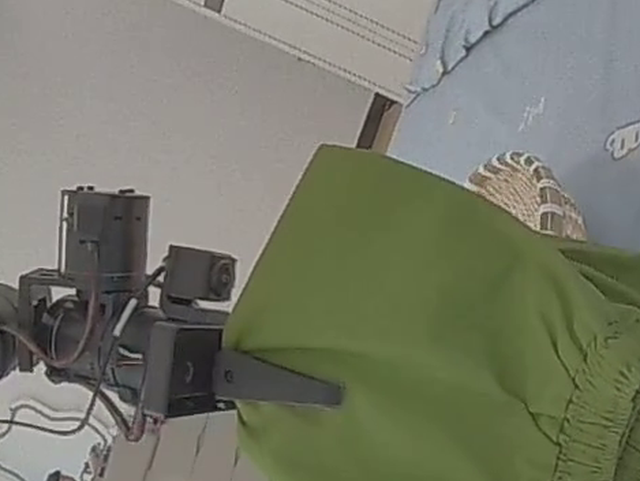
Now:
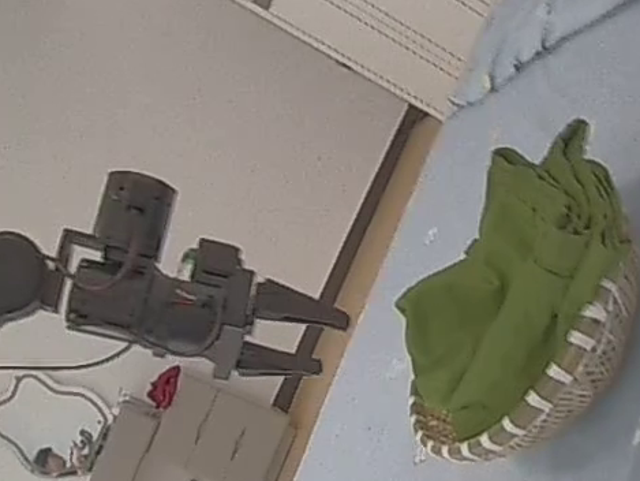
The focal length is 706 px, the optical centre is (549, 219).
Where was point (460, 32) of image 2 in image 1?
[412, 14]
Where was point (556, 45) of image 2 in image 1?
[502, 23]
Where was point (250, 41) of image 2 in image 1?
[205, 45]
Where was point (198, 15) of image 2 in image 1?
[150, 25]
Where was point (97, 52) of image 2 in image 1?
[56, 73]
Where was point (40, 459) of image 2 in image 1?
out of view
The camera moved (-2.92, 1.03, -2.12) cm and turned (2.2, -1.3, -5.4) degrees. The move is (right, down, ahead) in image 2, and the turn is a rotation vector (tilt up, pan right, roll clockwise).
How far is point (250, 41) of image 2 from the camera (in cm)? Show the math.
In image 1: (205, 45)
Lens distortion: too large to triangulate
Estimated depth ≈ 346.2 cm
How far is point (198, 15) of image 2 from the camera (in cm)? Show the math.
In image 1: (150, 25)
Lens distortion: too large to triangulate
Estimated depth ≈ 333.9 cm
